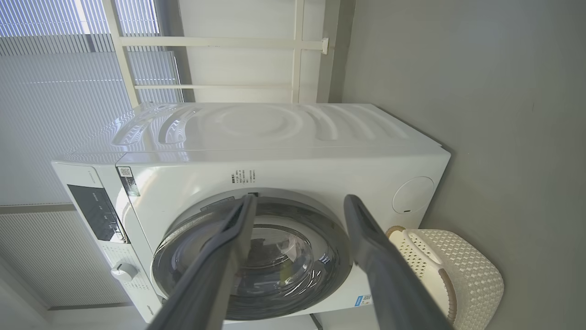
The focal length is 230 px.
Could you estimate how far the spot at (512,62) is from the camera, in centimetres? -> Around 35.2 centimetres.
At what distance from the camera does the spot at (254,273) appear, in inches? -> It's roughly 25.5 inches from the lens.
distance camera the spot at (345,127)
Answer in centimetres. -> Maybe 55.2 centimetres.
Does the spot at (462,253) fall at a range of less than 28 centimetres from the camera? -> no
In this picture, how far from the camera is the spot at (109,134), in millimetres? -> Somewhere near 460 millimetres.
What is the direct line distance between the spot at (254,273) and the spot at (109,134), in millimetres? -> Around 506 millimetres, point to point.
